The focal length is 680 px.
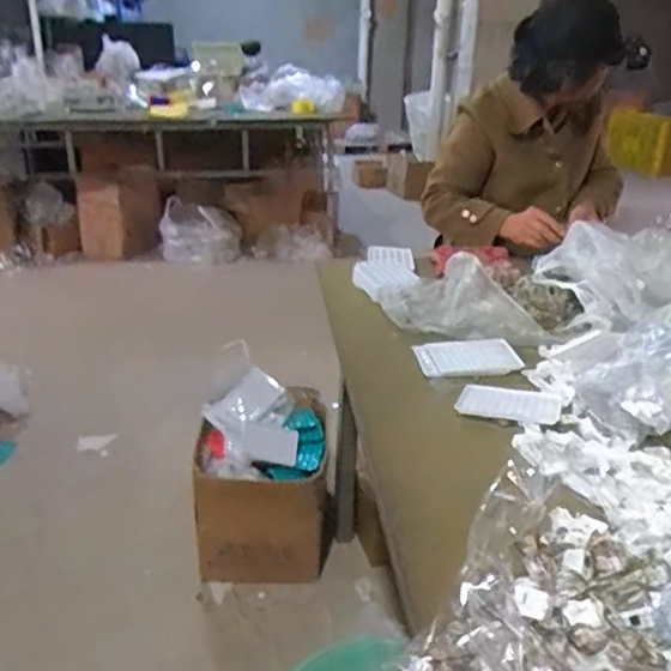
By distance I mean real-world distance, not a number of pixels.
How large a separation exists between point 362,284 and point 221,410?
1.733ft

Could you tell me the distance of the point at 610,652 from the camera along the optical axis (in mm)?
448

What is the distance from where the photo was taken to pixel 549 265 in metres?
1.187

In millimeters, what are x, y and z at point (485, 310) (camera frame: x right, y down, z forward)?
(246, -40, 1116)

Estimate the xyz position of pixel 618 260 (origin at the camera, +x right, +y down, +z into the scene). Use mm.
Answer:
(433, -114, 1041)

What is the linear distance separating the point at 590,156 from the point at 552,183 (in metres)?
0.112

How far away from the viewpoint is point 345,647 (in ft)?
3.990

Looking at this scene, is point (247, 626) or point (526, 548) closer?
point (526, 548)

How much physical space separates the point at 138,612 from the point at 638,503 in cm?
120.3

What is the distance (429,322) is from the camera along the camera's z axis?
111.3 cm

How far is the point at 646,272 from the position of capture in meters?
1.037

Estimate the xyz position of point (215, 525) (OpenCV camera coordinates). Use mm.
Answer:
(-268, 422, 1517)

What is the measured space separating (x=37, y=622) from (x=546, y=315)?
1.284 meters

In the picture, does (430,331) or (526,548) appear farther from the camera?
(430,331)

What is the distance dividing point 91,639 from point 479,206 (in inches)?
51.89

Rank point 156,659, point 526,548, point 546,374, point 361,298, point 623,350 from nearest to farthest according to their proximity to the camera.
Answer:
1. point 526,548
2. point 623,350
3. point 546,374
4. point 361,298
5. point 156,659

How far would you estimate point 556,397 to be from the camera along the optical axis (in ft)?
3.038

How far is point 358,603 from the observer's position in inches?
58.49

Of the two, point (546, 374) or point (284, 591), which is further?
point (284, 591)

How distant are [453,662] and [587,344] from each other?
0.579 meters

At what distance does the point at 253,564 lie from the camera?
154.4 centimetres

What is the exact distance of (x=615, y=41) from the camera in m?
1.509

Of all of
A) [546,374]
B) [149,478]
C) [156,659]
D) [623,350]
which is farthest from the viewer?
[149,478]
